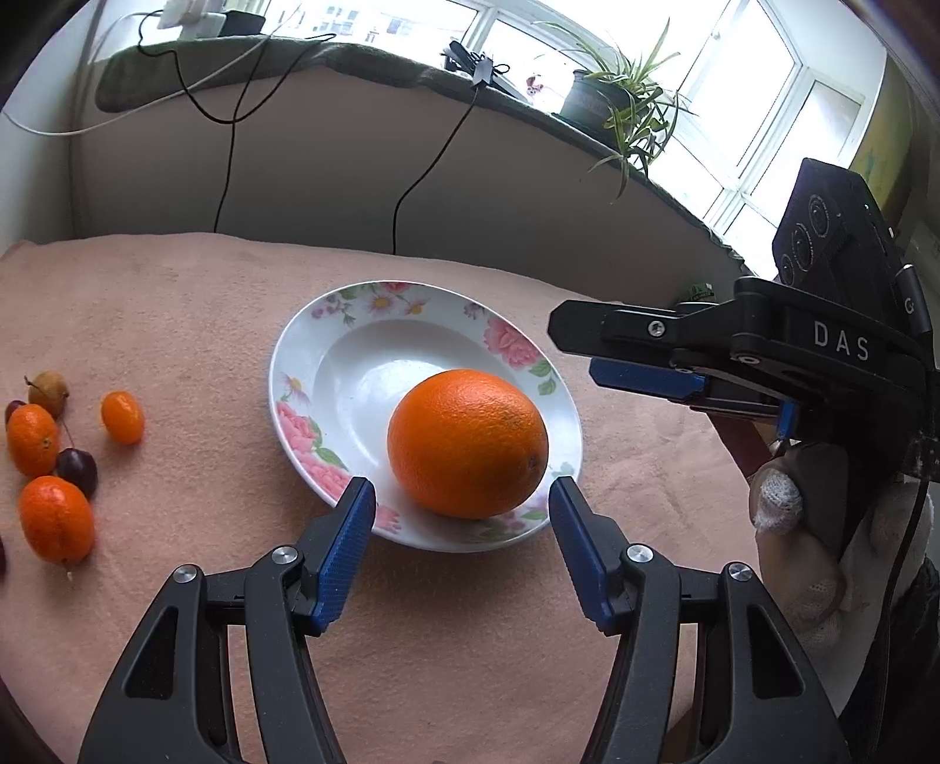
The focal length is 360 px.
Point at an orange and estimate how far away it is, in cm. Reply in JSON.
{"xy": [466, 441], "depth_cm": 12.7}
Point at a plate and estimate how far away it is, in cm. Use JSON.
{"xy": [329, 352], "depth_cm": 19.6}
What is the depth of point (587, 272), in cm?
61.1
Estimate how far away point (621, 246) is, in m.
0.58
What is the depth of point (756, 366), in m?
0.07
